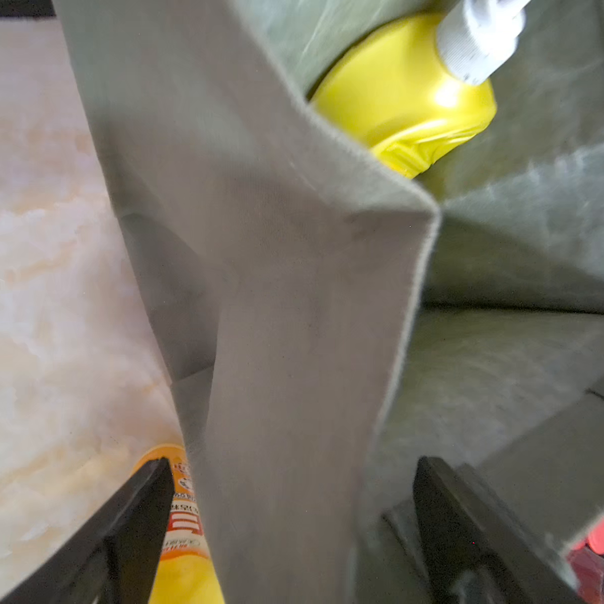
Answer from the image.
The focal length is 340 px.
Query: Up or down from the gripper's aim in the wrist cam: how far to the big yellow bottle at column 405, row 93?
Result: up: 9.5 centimetres
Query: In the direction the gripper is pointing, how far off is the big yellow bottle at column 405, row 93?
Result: 14.6 centimetres
